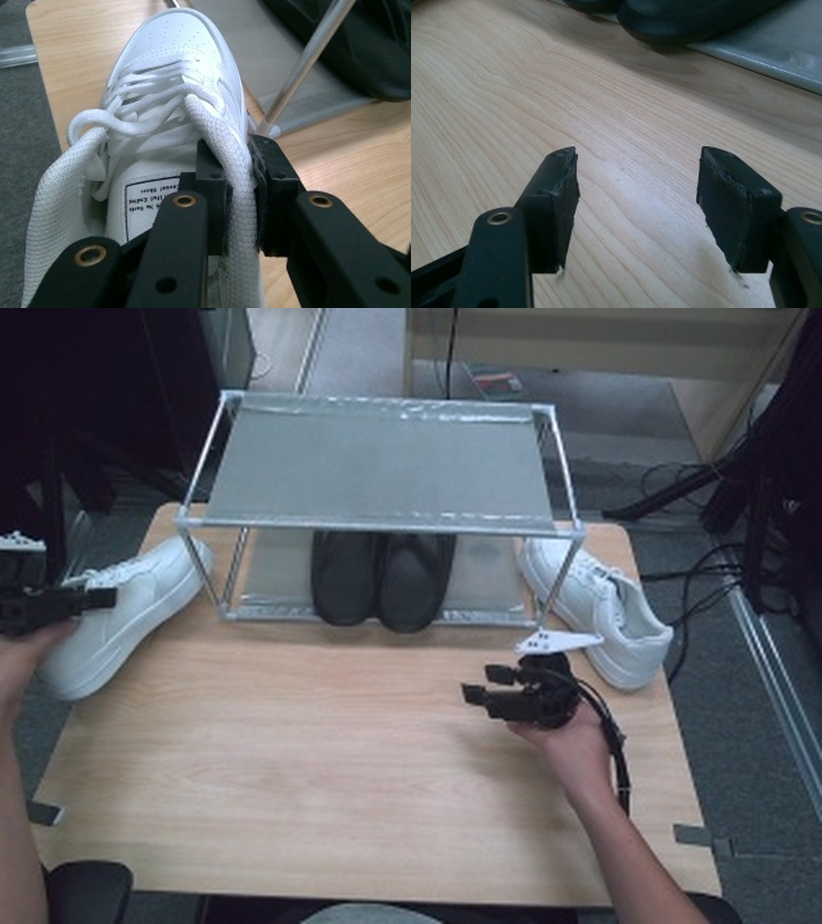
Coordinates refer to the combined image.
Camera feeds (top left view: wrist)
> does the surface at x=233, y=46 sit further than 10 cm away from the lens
Yes.
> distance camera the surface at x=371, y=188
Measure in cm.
26
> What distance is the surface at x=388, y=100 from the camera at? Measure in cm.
30
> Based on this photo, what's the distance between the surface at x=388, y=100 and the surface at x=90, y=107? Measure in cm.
30
